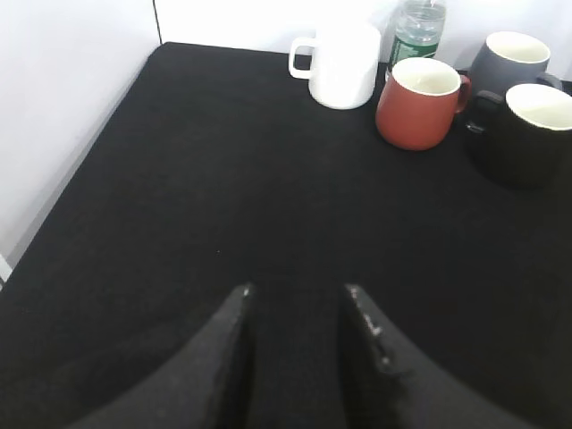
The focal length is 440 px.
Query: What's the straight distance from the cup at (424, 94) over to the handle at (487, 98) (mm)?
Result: Roughly 80mm.
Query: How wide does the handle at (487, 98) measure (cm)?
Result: Roughly 2.4cm.
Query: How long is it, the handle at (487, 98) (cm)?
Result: Roughly 5.0cm.
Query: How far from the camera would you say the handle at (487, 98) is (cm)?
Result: Roughly 49.1cm.
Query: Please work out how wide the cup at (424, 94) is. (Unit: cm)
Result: Roughly 8.6cm.
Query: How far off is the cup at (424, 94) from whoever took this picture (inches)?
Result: Roughly 18.5in.
